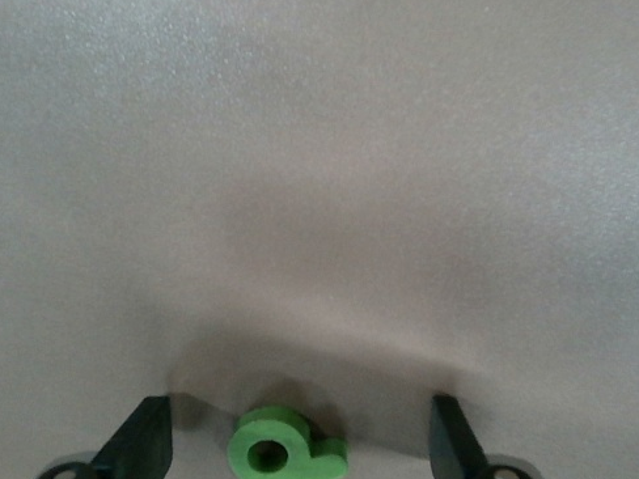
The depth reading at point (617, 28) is 12.2 centimetres.
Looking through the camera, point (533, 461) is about 14.5 centimetres away.
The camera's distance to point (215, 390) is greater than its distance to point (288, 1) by 2.2 centimetres.
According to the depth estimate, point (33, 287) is 15.0 centimetres from the camera.
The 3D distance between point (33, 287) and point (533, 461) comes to 15.5 centimetres.
